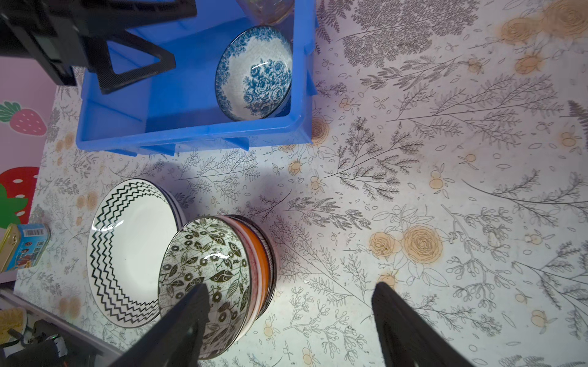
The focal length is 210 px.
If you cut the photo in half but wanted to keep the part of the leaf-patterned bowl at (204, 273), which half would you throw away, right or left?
right
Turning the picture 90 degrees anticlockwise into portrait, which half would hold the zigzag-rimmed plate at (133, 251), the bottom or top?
bottom
